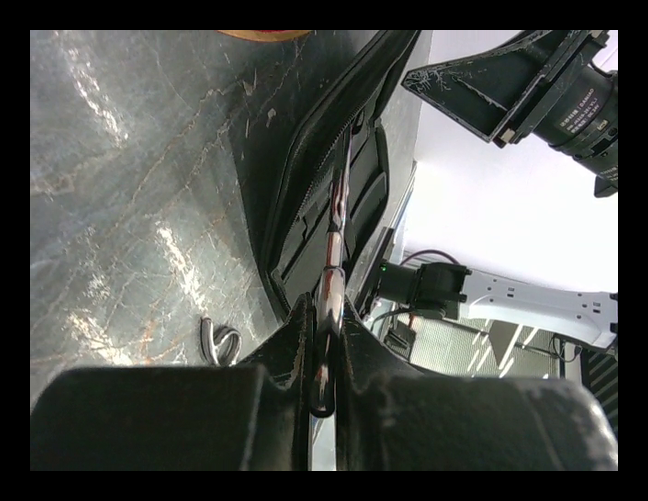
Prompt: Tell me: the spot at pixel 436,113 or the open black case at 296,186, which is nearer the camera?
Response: open black case at 296,186

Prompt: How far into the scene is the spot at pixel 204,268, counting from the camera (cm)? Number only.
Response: 17

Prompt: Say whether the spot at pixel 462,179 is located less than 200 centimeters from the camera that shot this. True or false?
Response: true

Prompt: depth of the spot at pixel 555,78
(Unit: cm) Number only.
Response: 24

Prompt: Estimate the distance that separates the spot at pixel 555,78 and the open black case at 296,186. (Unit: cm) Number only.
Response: 20

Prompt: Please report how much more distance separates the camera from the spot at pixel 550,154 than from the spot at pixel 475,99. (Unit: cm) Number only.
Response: 38

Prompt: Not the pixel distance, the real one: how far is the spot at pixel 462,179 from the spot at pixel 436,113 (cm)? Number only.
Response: 16

